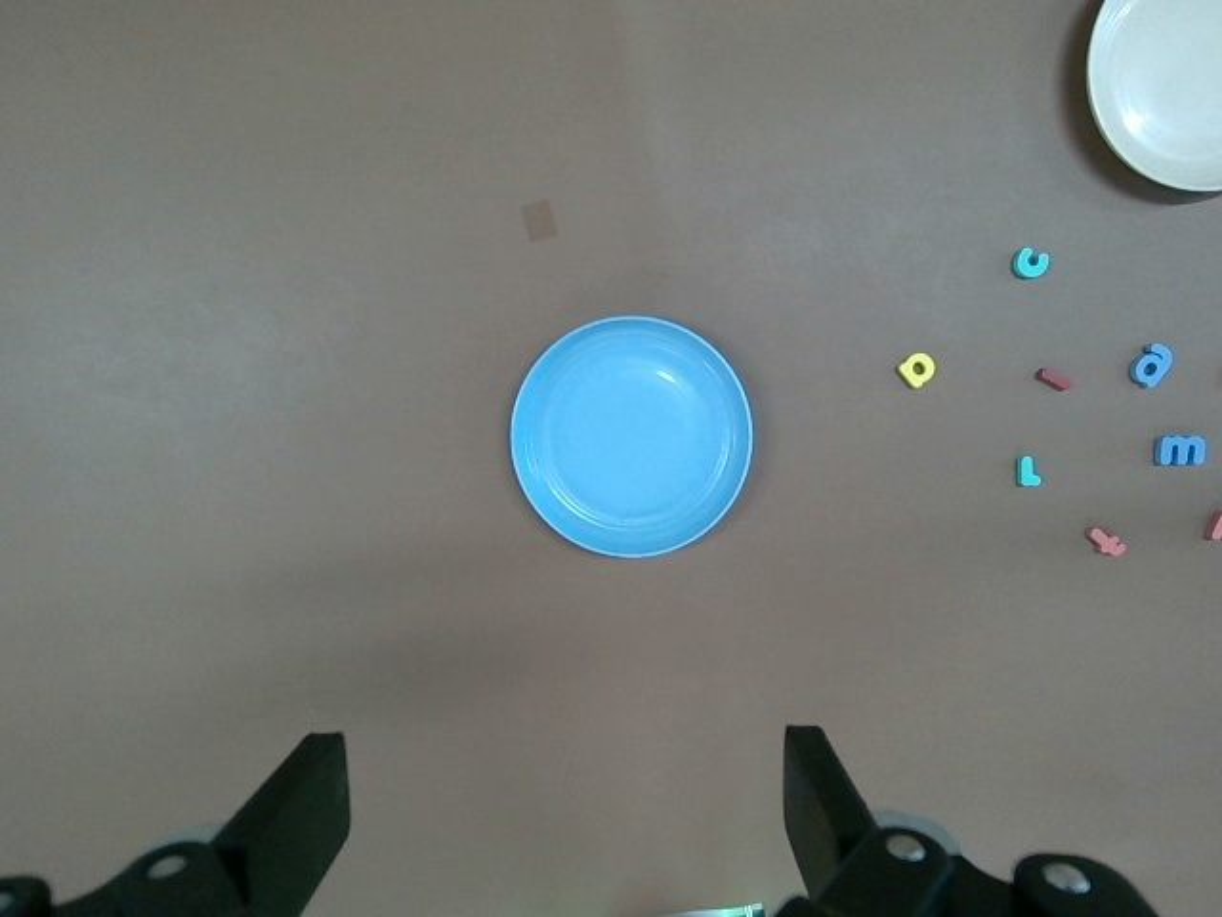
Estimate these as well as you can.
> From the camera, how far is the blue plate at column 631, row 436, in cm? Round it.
62 centimetres
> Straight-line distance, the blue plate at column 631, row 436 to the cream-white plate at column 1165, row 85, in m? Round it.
0.51 metres
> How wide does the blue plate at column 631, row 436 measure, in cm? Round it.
20 centimetres
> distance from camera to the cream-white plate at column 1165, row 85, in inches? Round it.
23 inches
